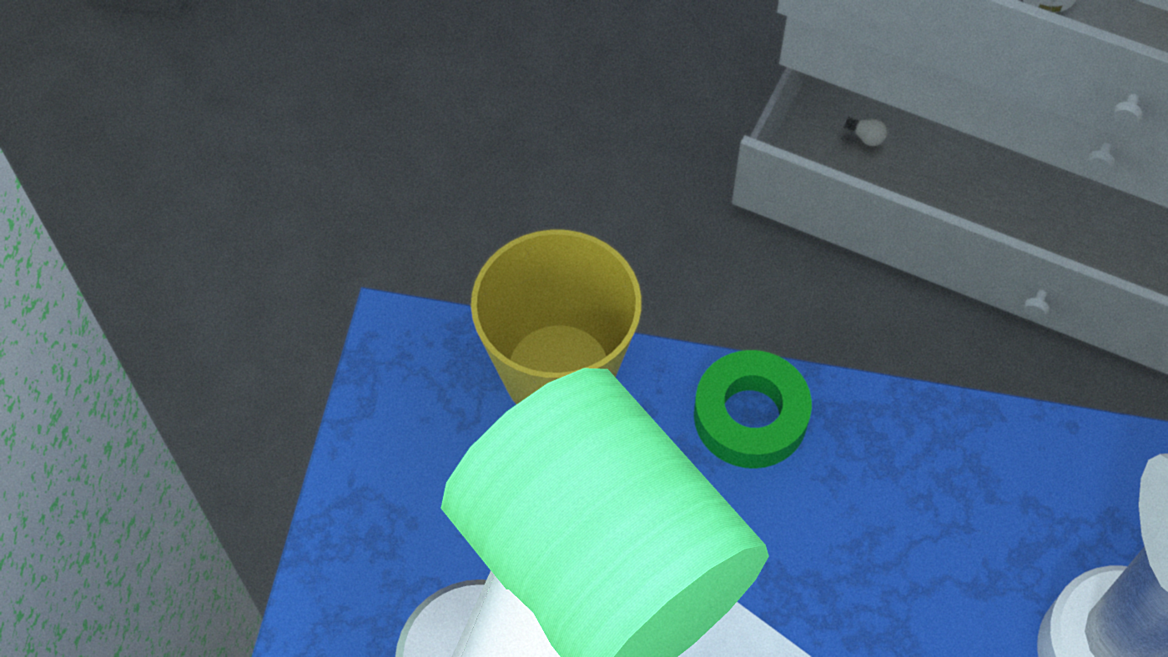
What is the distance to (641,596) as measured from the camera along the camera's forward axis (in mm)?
405

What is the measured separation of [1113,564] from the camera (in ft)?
2.80

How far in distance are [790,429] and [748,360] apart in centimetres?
4.7

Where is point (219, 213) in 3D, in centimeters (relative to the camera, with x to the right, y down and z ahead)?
(-44.7, -14.0, 197.5)

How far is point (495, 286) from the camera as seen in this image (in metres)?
0.86

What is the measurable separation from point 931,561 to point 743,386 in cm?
13.9

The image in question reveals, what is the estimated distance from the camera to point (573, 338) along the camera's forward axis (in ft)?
3.00

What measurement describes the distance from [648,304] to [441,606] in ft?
3.94

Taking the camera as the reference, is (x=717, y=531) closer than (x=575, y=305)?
Yes

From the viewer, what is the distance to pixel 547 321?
915 millimetres

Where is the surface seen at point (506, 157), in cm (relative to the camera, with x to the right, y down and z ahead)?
(-9.6, -21.4, 201.4)

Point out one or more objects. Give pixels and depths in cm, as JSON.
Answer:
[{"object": "cup", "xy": [555, 308], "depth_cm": 90.8}]

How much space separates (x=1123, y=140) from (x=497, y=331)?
108.2 cm

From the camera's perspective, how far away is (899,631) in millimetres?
837

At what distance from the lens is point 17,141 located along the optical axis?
2.03 metres

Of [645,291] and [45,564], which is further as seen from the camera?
[645,291]

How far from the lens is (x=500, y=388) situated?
905 mm
